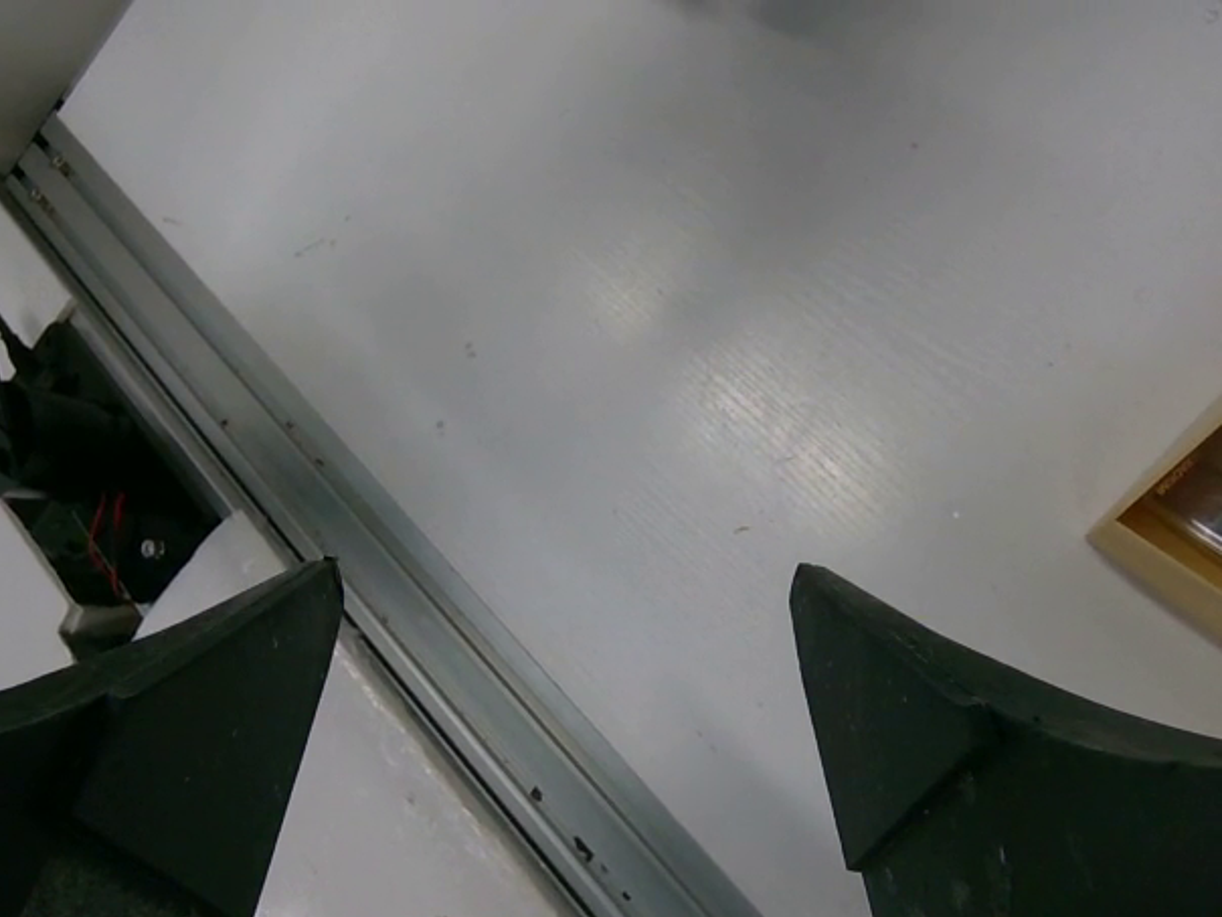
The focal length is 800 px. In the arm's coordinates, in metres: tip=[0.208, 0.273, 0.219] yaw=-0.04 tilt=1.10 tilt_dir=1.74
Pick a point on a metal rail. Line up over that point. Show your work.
Metal rail: at (431, 648)
Where the gripper would land: (762, 608)
Gap right in the picture ≈ -0.164 m
Gap up in the picture ≈ -0.019 m
Picture right, in the arm's axes = (cos(yaw), sin(yaw)) = (cos(-0.04), sin(-0.04)) = (0.999, -0.040)
Picture up, in the arm's axes = (-sin(yaw), cos(yaw)) = (0.040, 0.999)
Move = gap right × picture right + gap up × picture up = -0.164 × (0.999, -0.040) + (-0.019) × (0.040, 0.999) = (-0.165, -0.012) m
New position = tip + move = (0.208, 0.273) + (-0.165, -0.012) = (0.043, 0.261) m
Distance to move = √((-0.165)² + (-0.012)²) = 0.165 m
Lined up already (within 0.02 m)? 0.165 ≥ 0.02, so no
